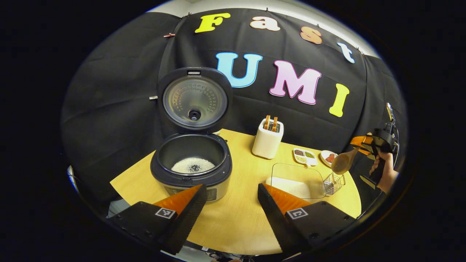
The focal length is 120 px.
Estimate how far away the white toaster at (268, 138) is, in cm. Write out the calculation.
Physical size ≈ 11.9 cm
Edge pixels: (255, 135), (280, 142)
Size in the image = sqrt((280 - 255)^2 + (142 - 135)^2) = 26 px
Depth = focal length * physical size / size in the image = 120 * 11.9 / 26 = 54.9 cm
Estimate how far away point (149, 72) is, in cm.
60.8
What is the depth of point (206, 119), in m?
0.385
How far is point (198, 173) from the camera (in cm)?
24.3
